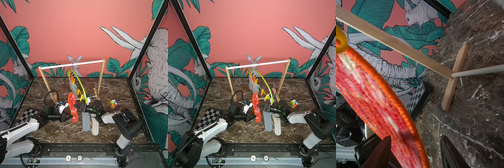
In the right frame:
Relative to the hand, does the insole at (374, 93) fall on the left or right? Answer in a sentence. To line up with the insole at (374, 93), the gripper must shift left.
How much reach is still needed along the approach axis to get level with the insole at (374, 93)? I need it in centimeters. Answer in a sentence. In the gripper's forward direction, the gap from the tips to the insole at (374, 93) measures 1.7 cm.
